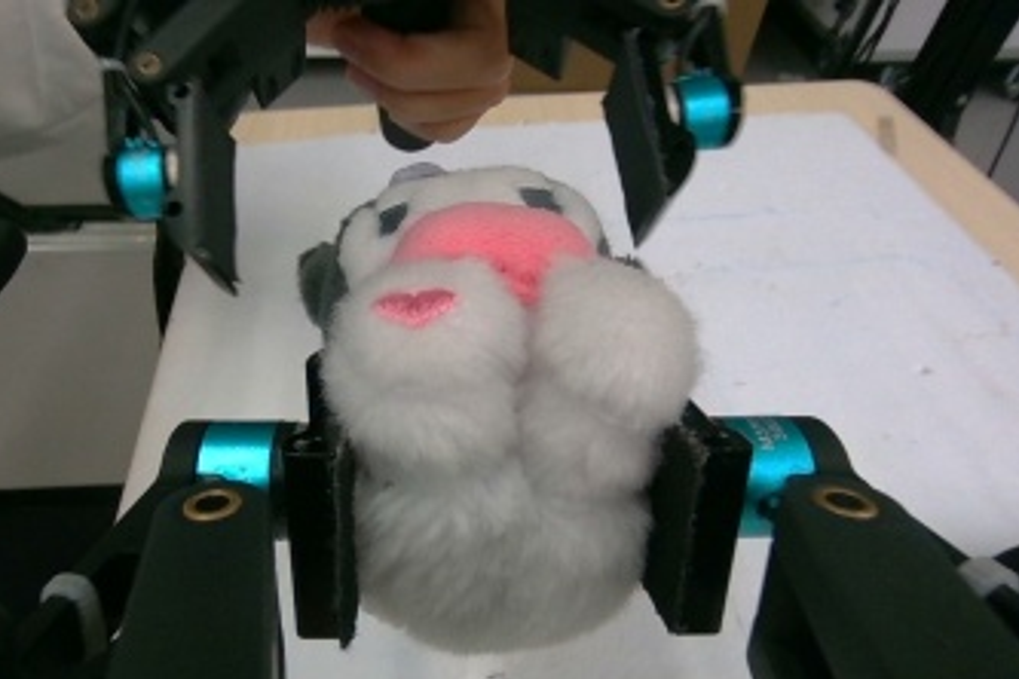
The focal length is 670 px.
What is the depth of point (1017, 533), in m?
0.286
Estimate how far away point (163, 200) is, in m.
0.141
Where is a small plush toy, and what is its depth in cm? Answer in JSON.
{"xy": [509, 356], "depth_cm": 7.4}
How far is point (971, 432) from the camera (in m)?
0.322
